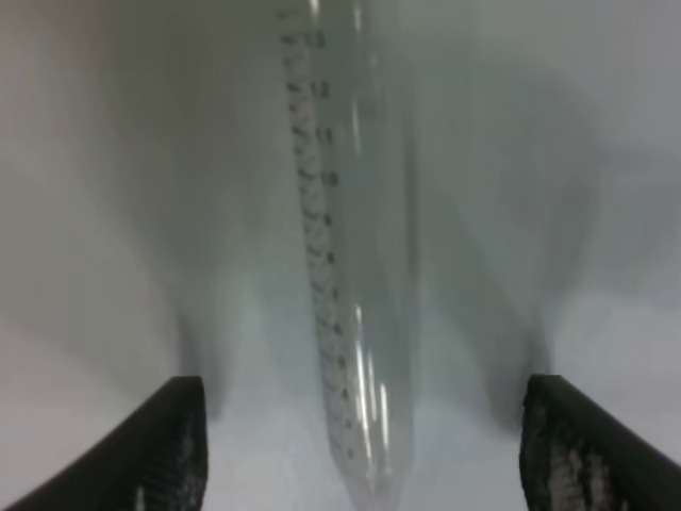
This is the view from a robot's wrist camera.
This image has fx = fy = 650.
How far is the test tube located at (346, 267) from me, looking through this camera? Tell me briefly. Looks like 11.9 centimeters.
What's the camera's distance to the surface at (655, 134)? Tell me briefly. 10.9 centimeters.
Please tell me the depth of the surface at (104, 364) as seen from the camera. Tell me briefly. Estimated at 12.9 centimeters.
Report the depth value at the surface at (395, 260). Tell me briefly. Close to 11.9 centimeters.
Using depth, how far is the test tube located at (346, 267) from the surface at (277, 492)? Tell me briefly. roughly 5.8 centimeters
